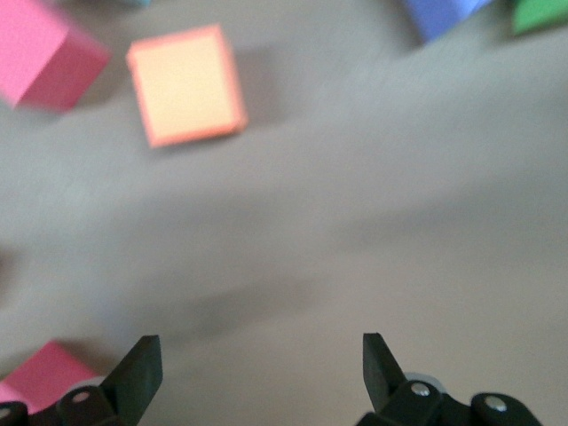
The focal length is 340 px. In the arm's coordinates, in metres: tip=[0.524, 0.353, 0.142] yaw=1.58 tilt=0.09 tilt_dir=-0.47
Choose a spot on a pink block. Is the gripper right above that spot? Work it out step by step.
Pink block: at (51, 61)
Going straight down, the gripper lands at: (278, 249)
Offset right in the image ≈ -0.144 m
Offset up in the image ≈ 0.147 m
Image right, in the arm's axes = (cos(yaw), sin(yaw)) = (cos(1.58), sin(1.58)) = (-0.009, 1.000)
Image up, in the arm's axes = (-sin(yaw), cos(yaw)) = (-1.000, -0.009)
Move = offset right × image right + offset up × image up = -0.144 × (-0.009, 1.000) + 0.147 × (-1.000, -0.009) = (-0.146, -0.145) m
Goal = tip + move = (0.524, 0.353) + (-0.146, -0.145) = (0.378, 0.208) m
Length of the move = √((-0.146)² + (-0.145)²) = 0.206 m
Lined up (within 0.02 m)? 0.206 ≥ 0.02, so no
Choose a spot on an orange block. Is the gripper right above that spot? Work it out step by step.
Orange block: at (184, 71)
Going straight down, the gripper lands at: (278, 249)
Offset right in the image ≈ -0.056 m
Offset up in the image ≈ 0.139 m
Image right, in the arm's axes = (cos(yaw), sin(yaw)) = (cos(1.58), sin(1.58)) = (-0.009, 1.000)
Image up, in the arm's axes = (-sin(yaw), cos(yaw)) = (-1.000, -0.009)
Move = offset right × image right + offset up × image up = -0.056 × (-0.009, 1.000) + 0.139 × (-1.000, -0.009) = (-0.138, -0.057) m
Goal = tip + move = (0.524, 0.353) + (-0.138, -0.057) = (0.386, 0.296) m
Length of the move = √((-0.138)² + (-0.057)²) = 0.149 m
Lined up (within 0.02 m)? 0.149 ≥ 0.02, so no
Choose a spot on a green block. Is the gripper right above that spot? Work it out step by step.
Green block: at (533, 13)
Going straight down, the gripper lands at: (278, 249)
Offset right in the image ≈ 0.185 m
Offset up in the image ≈ 0.181 m
Image right, in the arm's axes = (cos(yaw), sin(yaw)) = (cos(1.58), sin(1.58)) = (-0.009, 1.000)
Image up, in the arm's axes = (-sin(yaw), cos(yaw)) = (-1.000, -0.009)
Move = offset right × image right + offset up × image up = 0.185 × (-0.009, 1.000) + 0.181 × (-1.000, -0.009) = (-0.183, 0.183) m
Goal = tip + move = (0.524, 0.353) + (-0.183, 0.183) = (0.341, 0.536) m
Length of the move = √((-0.183)² + 0.183²) = 0.259 m
Lined up (within 0.02 m)? 0.259 ≥ 0.02, so no
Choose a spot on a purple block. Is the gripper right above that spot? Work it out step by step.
Purple block: at (435, 17)
Going straight down, the gripper lands at: (278, 249)
Offset right in the image ≈ 0.113 m
Offset up in the image ≈ 0.179 m
Image right, in the arm's axes = (cos(yaw), sin(yaw)) = (cos(1.58), sin(1.58)) = (-0.009, 1.000)
Image up, in the arm's axes = (-sin(yaw), cos(yaw)) = (-1.000, -0.009)
Move = offset right × image right + offset up × image up = 0.113 × (-0.009, 1.000) + 0.179 × (-1.000, -0.009) = (-0.180, 0.111) m
Goal = tip + move = (0.524, 0.353) + (-0.180, 0.111) = (0.344, 0.464) m
Length of the move = √((-0.180)² + 0.111²) = 0.211 m
Lined up (within 0.02 m)? 0.211 ≥ 0.02, so no
